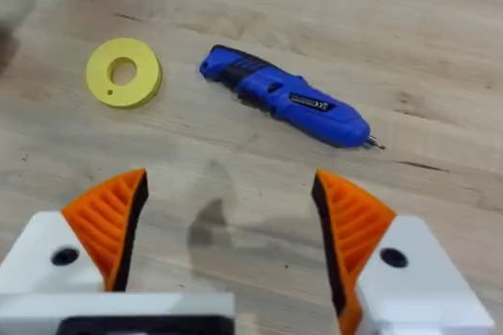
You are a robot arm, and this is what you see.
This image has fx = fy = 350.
Q: The blue screwdriver: how wide? Use inches. Digits only.
A: 2.0
Q: If you measured the blue screwdriver with a tape, what would you get along its longest side? Use inches. Digits only.
A: 8.7
Q: From the camera, how far is the blue screwdriver? Use inches. Digits only.
A: 15.4
